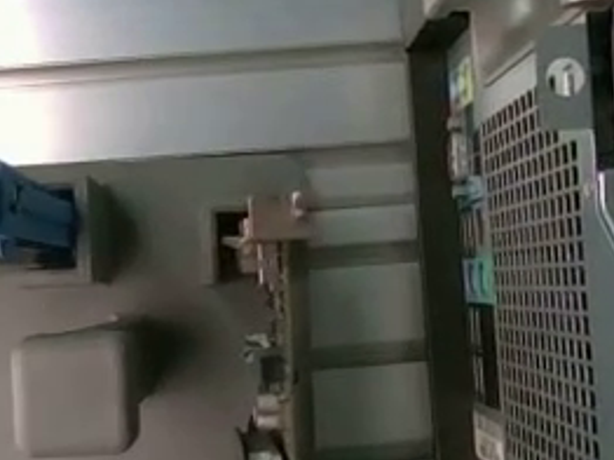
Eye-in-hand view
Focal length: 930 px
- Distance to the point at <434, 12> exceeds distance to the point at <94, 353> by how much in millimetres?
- 98 mm
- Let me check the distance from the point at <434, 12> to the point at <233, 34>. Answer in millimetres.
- 90 mm
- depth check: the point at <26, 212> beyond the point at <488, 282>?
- no
